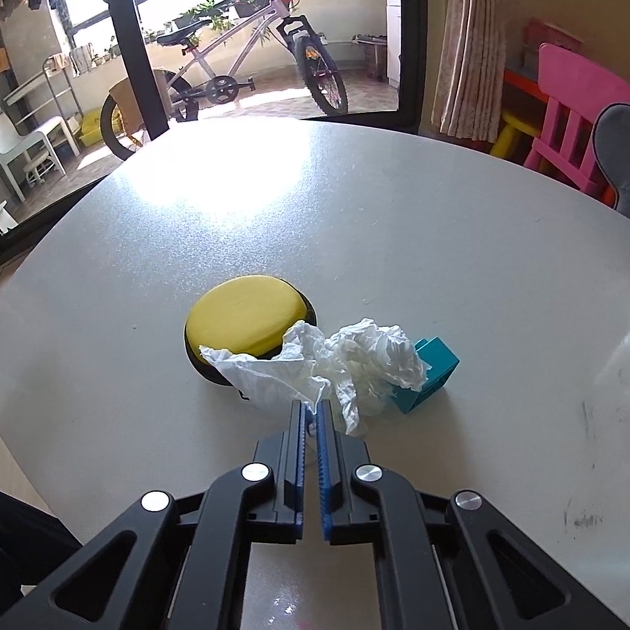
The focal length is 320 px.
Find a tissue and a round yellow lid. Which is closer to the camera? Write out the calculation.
Tissue: at (352, 366), depth ≈ 15.1 cm
Round yellow lid: at (245, 315), depth ≈ 17.5 cm
Depths: 15.1 < 17.5
Closer: tissue
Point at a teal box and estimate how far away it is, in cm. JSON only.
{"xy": [433, 349], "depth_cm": 15.7}
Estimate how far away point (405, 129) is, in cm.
123.2
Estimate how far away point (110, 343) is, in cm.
21.8
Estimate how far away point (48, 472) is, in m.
0.162
